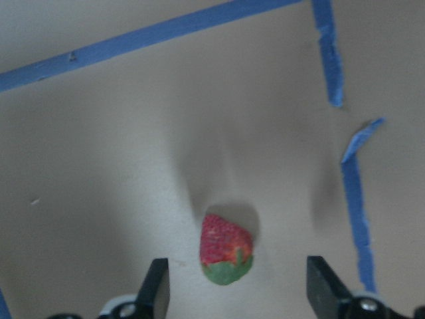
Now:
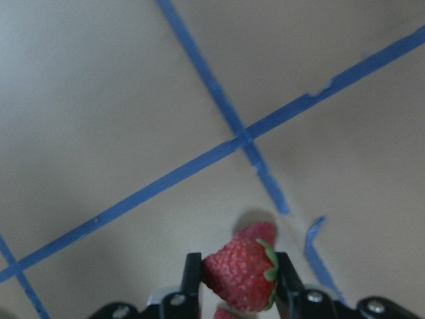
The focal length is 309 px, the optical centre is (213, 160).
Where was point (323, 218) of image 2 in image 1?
[383, 119]
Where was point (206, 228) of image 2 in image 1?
[228, 102]
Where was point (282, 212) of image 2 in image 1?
[334, 102]
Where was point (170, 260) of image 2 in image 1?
[165, 138]
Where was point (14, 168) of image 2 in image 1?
out of view
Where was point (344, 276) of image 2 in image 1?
[384, 200]
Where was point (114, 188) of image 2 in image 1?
[109, 15]
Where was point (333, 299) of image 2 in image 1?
on the gripper
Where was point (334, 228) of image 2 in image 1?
[392, 136]
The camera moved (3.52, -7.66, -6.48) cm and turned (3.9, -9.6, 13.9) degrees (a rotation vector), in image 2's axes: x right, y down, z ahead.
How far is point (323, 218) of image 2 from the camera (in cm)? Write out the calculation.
Match in image 1: (383, 119)
Lens distortion: small
With the camera's turn undone = (383, 119) rotated by (-3.9, 9.6, -13.9) degrees = (440, 87)
Parallax in y = 87 − 218 = -131 px
Pixels from centre = 87 − 160 = -73 px
Depth = (focal length × move down − pixels from centre × move ahead) ÷ parallax = (309 × (-7.66) − (-73) × (-6.48)) ÷ (-131) = (-2366.94 − 473.04) ÷ (-131) = -2839.98 ÷ (-131) = 21.7 cm
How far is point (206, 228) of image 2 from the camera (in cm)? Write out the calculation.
Match in image 1: (228, 102)
Lens distortion: small
With the camera's turn undone = (228, 102) rotated by (-3.9, 9.6, -13.9) degrees = (268, 114)
Parallax in y = 114 − 228 = -114 px
Pixels from centre = 114 − 160 = -46 px
Depth = (focal length × move down − pixels from centre × move ahead) ÷ parallax = (309 × (-7.66) − (-46) × (-6.48)) ÷ (-114) = (-2366.94 − 298.08) ÷ (-114) = -2665.02 ÷ (-114) = 23.4 cm
